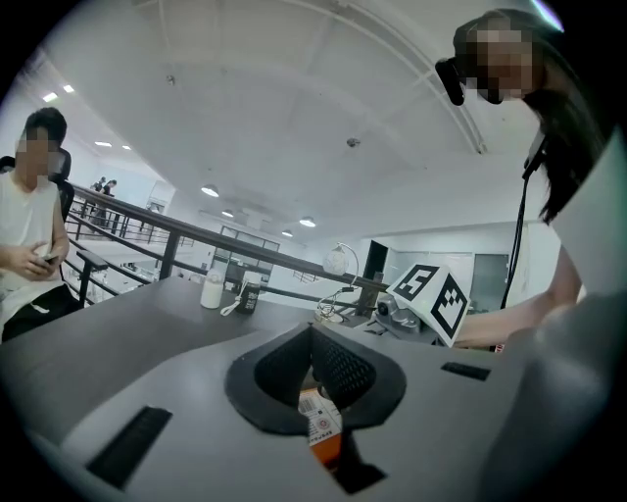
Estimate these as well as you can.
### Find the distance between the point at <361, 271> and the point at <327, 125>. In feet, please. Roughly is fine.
~13 ft

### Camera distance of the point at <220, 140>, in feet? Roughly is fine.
~9 ft

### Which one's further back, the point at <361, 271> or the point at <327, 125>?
The point at <361, 271>

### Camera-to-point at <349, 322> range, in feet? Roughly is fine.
~3 ft

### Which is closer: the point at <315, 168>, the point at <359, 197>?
The point at <315, 168>

